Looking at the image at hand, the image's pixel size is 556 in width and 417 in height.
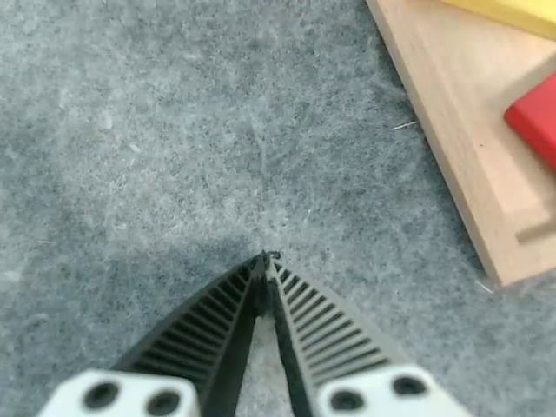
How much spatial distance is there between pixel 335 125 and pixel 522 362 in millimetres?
98

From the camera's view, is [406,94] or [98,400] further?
[406,94]

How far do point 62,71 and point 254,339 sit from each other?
0.124m

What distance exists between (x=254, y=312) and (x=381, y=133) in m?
0.074

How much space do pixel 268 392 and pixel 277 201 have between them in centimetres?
6.4

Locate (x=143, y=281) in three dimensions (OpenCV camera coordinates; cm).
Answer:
(-4.7, 2.6, 13.9)

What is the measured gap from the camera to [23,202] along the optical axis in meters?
0.147

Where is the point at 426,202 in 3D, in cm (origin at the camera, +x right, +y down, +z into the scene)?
(5.0, -0.2, 13.3)

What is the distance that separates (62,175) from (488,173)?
150 mm

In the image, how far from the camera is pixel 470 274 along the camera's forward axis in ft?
0.423

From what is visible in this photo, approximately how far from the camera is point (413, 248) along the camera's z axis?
0.132 metres

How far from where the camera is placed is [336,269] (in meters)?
0.133

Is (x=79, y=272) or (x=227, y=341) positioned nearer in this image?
(x=227, y=341)

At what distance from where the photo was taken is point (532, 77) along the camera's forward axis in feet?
0.433

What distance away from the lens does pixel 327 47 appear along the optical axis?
142mm

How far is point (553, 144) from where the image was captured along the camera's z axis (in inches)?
4.67

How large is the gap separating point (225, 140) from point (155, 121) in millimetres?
27

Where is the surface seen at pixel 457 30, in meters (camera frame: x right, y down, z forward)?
(0.062, -0.061, 0.136)

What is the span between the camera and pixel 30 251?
0.145 meters

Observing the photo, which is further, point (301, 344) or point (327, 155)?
point (327, 155)

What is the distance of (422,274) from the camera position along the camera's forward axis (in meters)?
0.130
